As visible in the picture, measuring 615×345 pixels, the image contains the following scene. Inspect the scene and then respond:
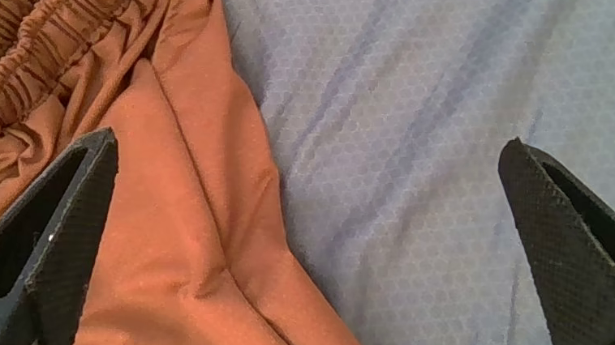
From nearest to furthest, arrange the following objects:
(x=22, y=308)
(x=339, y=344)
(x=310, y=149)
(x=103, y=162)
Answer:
1. (x=22, y=308)
2. (x=103, y=162)
3. (x=339, y=344)
4. (x=310, y=149)

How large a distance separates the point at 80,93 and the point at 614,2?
0.30 metres

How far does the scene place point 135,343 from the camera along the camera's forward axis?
0.903 ft

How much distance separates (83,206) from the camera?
3.86 inches

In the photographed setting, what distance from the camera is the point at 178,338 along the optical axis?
270 millimetres

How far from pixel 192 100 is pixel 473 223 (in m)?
0.17

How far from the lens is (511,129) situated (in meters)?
0.28

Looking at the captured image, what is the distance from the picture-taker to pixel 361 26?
0.31m

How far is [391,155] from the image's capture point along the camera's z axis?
28.8 cm

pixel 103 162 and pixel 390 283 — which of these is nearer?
pixel 103 162

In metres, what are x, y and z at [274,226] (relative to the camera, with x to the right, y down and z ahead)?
(-0.018, 0.028, 0.275)

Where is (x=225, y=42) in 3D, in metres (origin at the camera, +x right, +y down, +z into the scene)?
(-0.050, -0.078, 0.308)

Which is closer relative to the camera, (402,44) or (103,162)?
(103,162)

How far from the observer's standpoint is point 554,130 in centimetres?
27.7

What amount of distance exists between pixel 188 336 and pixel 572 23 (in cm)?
26.3

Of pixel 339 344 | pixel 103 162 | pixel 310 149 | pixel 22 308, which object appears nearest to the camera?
pixel 22 308

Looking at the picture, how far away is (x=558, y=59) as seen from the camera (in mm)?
285

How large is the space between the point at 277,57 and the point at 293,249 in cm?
11.7

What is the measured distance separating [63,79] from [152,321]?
152 millimetres

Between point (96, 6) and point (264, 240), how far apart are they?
16.7 centimetres

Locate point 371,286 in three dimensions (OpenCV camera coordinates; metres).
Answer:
(0.032, 0.059, 0.272)

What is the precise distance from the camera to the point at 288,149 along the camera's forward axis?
30.0 cm

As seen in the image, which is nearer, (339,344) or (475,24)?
(339,344)
